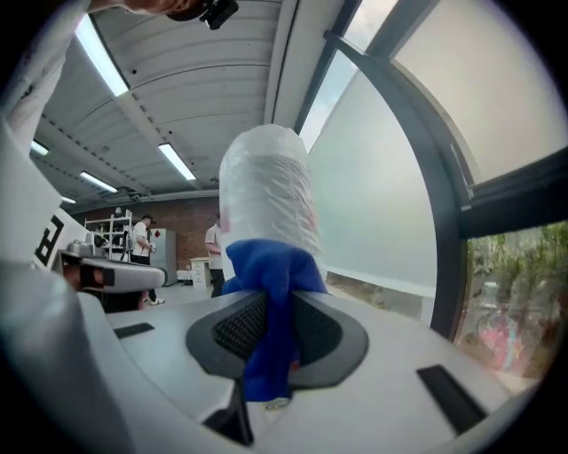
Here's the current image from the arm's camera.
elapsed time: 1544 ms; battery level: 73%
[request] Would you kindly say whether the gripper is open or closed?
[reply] Closed on something
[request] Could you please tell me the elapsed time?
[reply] The elapsed time is 1544 ms.
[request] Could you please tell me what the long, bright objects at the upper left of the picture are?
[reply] They are ceiling lights.
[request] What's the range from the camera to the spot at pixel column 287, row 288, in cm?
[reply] The depth is 9.7 centimetres.
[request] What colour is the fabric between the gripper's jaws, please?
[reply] The fabric is blue.
